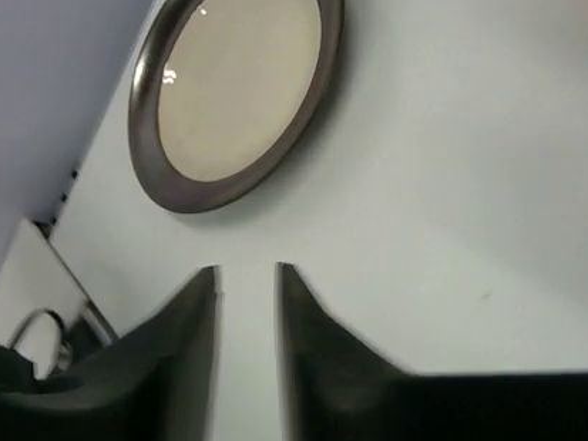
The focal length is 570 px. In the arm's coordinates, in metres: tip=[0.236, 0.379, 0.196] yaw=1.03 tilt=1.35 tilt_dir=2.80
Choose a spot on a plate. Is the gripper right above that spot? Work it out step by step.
Plate: at (231, 81)
Going straight down, the gripper lands at: (499, 347)
Offset right in the image ≈ -0.166 m
Offset up in the image ≈ 0.222 m
Image right, in the arm's axes = (cos(yaw), sin(yaw)) = (cos(1.03), sin(1.03)) = (0.515, 0.857)
Image up, in the arm's axes = (-sin(yaw), cos(yaw)) = (-0.857, 0.515)
Move = offset right × image right + offset up × image up = -0.166 × (0.515, 0.857) + 0.222 × (-0.857, 0.515) = (-0.276, -0.028) m
Target = tip + move = (0.236, 0.379) + (-0.276, -0.028) = (-0.040, 0.351) m
Distance to move = √((-0.276)² + (-0.028)²) = 0.277 m
Lined up (within 0.02 m)? 0.277 ≥ 0.02, so no
